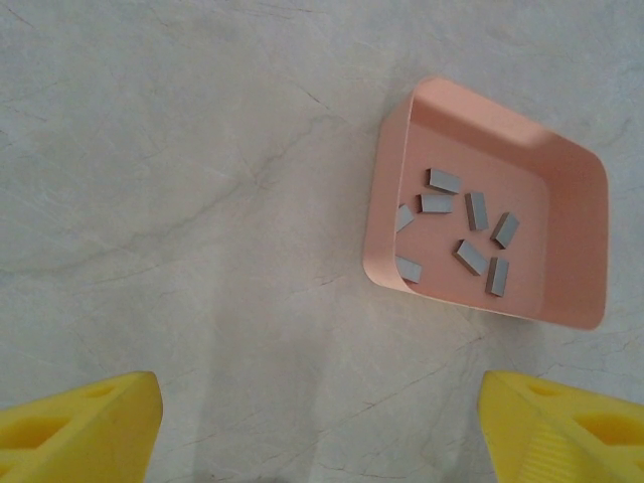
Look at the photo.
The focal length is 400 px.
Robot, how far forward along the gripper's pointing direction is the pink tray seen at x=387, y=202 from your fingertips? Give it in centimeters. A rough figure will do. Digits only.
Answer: 14
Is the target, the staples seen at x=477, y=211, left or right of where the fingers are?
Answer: right
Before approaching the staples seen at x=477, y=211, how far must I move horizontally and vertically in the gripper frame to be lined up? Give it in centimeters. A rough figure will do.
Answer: 12 to the right, 3 down
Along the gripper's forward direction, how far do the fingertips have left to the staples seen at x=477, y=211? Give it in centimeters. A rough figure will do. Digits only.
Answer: 20
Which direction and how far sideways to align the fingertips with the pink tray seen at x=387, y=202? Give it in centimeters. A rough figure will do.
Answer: 4 to the right
